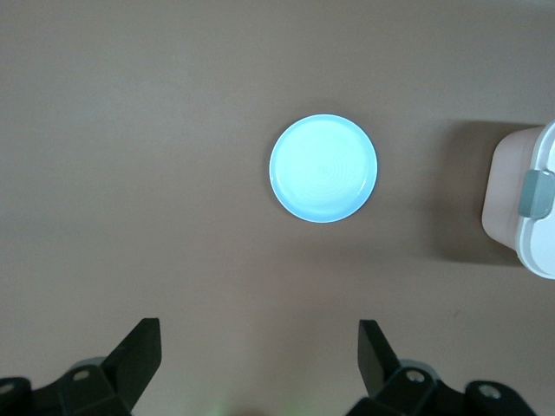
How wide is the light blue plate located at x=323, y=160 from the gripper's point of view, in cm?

18.3 centimeters.

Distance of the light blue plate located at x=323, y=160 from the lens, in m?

0.585 meters.

